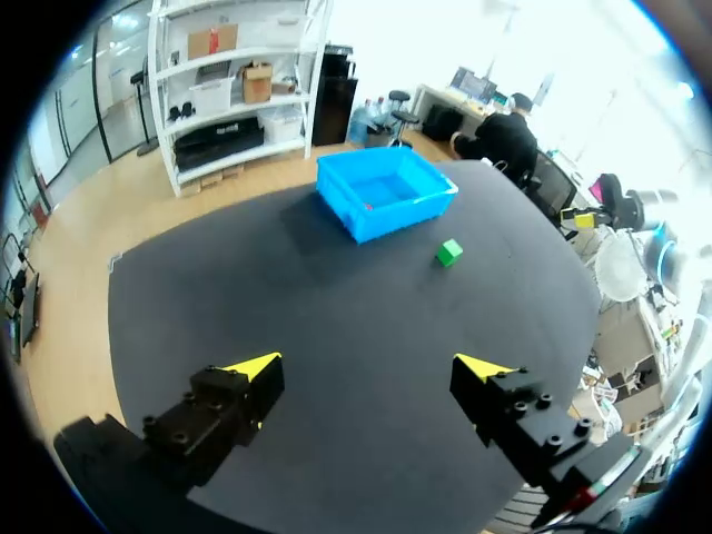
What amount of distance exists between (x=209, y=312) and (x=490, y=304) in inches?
17.13

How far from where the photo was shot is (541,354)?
32.3 centimetres

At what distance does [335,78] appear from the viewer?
1.385 meters

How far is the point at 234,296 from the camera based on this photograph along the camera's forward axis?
281mm

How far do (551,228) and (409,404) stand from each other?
2.525 feet

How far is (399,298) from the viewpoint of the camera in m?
0.334

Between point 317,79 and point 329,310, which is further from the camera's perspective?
point 317,79

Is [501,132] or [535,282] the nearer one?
[535,282]

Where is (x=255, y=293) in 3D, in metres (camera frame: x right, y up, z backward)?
(-0.151, -0.028, -0.292)

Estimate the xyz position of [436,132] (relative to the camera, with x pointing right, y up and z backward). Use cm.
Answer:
(86.3, 171.7, -242.9)

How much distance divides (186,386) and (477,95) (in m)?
3.345

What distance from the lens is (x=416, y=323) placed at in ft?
1.034

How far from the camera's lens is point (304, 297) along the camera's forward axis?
0.305 metres

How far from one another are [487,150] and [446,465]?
2015 millimetres

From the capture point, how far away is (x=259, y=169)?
1.537m

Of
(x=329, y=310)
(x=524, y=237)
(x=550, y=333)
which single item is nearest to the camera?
(x=329, y=310)

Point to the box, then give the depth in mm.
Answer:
(384, 221), 363 mm

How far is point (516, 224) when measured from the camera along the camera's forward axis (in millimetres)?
549
